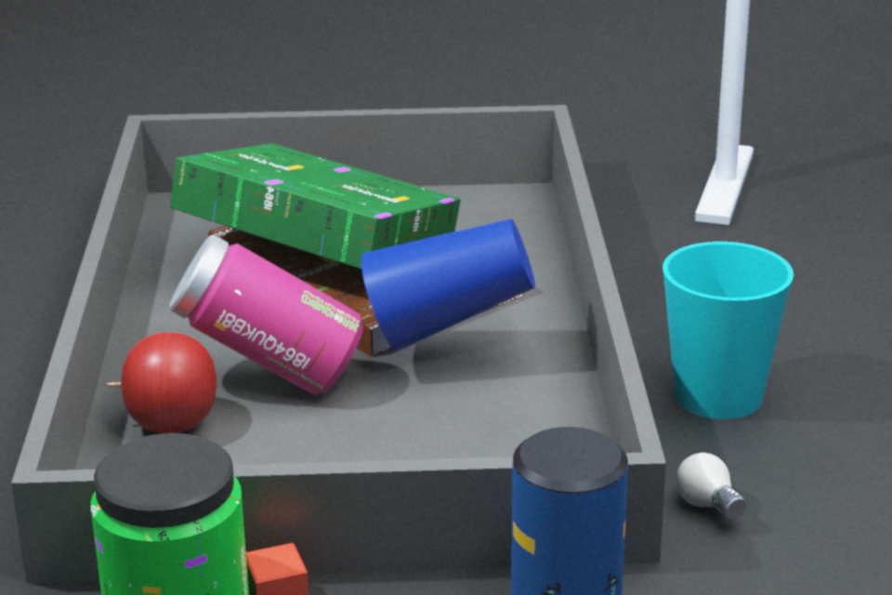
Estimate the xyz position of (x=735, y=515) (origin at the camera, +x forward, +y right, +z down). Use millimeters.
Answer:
(1137, 188, 141)

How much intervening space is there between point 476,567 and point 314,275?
14.93 inches

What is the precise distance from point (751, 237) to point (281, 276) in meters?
0.472

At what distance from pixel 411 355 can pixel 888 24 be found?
3.084 ft

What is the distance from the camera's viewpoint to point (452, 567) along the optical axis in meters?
1.110

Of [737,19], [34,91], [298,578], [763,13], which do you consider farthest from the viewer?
[763,13]

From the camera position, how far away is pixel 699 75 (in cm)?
188.6

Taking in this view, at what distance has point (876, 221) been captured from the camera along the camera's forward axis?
155.8 centimetres

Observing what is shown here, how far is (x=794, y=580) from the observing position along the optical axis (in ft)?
3.598

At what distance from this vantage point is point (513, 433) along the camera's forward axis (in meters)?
1.246

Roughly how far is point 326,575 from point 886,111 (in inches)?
36.90

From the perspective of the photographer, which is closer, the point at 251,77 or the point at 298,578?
the point at 298,578

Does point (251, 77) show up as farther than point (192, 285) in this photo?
Yes

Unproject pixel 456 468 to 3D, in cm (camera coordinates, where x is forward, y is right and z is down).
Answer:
(107.7, 0.7, 10.5)

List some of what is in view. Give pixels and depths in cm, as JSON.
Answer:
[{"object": "bulb", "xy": [709, 485], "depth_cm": 114.5}]

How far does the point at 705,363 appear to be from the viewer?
1.243m

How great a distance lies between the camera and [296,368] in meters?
1.261

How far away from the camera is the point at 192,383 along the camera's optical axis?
47.80 inches
